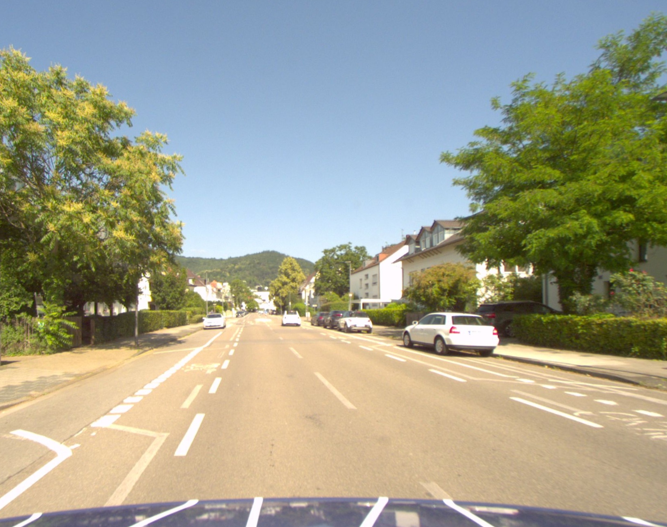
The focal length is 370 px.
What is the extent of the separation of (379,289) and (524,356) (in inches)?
1507

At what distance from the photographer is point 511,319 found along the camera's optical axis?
749 inches

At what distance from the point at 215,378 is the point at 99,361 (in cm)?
591

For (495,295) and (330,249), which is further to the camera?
(330,249)

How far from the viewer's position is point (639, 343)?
479 inches

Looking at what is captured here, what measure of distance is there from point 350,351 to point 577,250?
27.5ft

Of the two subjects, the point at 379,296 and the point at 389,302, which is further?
the point at 379,296

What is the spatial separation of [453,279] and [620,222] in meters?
12.7

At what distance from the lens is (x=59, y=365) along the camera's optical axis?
9.83 metres

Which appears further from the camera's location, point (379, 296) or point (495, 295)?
point (379, 296)

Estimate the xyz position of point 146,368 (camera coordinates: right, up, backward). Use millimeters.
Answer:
(-5628, -3122, -9956)

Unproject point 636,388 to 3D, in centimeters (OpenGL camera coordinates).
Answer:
(606, -265, -877)

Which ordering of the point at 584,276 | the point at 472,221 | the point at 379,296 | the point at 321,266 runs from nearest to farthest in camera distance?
the point at 584,276 → the point at 472,221 → the point at 379,296 → the point at 321,266

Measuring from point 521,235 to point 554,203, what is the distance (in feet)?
8.66

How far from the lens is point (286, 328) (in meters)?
31.7

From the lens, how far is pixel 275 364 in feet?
35.5

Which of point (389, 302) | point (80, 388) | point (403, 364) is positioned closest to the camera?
point (80, 388)

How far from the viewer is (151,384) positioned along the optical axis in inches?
301

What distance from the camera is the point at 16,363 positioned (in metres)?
9.73

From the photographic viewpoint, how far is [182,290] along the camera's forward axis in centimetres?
3417

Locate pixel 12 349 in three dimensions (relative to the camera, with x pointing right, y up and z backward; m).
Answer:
(-11.17, -2.89, -10.65)

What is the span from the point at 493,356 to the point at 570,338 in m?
3.26

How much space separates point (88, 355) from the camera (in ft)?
38.8
